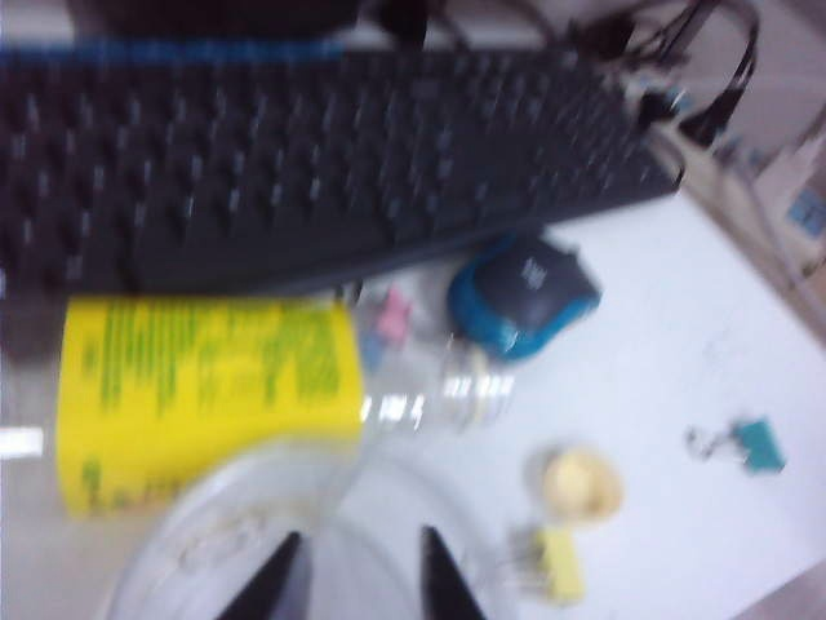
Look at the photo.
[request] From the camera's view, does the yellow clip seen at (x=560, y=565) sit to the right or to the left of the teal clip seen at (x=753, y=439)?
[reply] left
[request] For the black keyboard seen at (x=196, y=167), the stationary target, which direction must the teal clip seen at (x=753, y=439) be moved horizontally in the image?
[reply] left
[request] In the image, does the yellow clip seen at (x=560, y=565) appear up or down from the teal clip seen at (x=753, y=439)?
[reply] down
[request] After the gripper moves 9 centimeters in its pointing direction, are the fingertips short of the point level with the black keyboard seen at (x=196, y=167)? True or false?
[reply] true
